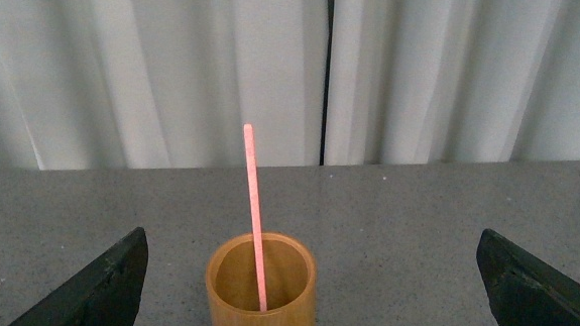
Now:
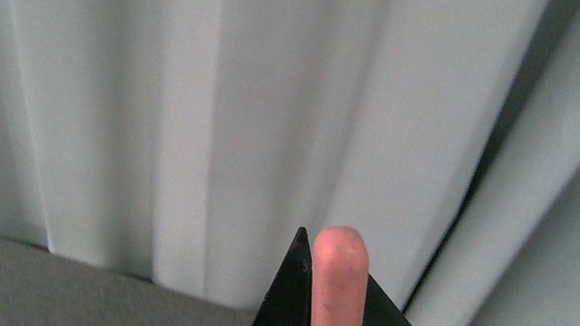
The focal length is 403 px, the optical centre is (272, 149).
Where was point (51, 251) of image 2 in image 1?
[43, 169]
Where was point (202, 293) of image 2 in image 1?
[168, 160]
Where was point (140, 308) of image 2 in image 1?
[123, 182]
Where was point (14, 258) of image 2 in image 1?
[15, 180]
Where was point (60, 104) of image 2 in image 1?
[20, 24]
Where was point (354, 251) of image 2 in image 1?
moved
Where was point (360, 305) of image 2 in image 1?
on the gripper
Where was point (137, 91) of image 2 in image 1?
[75, 1]
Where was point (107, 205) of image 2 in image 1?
[77, 106]
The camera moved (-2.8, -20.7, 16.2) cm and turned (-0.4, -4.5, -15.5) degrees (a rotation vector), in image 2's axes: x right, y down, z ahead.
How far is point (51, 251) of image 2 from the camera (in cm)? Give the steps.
Match in image 1: (43, 169)
Lens distortion: small
Corrected for the turn = (43, 169) rotated by (0.4, 4.5, 15.5) degrees = (86, 110)
Disparity in y = 110 - 251 = -141 px
Pixels from centre = 110 - 149 = -39 px
Depth = (focal length * move down - pixels from centre * move ahead) / disparity = (403 * (-20.7) - (-39) * 16.2) / (-141) = (-8342.1 - (-631.8)) / (-141) = -7710.3 / (-141) = 54.7 cm
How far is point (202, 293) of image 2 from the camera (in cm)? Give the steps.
Match in image 1: (168, 160)
Lens distortion: small
Corrected for the turn = (168, 160) rotated by (0.4, 4.5, 15.5) degrees = (202, 134)
Disparity in y = 134 - 293 = -159 px
Pixels from centre = 134 - 149 = -15 px
Depth = (focal length * move down - pixels from centre * move ahead) / disparity = (403 * (-20.7) - (-15) * 16.2) / (-159) = (-8342.1 - (-243)) / (-159) = -8099.1 / (-159) = 50.9 cm
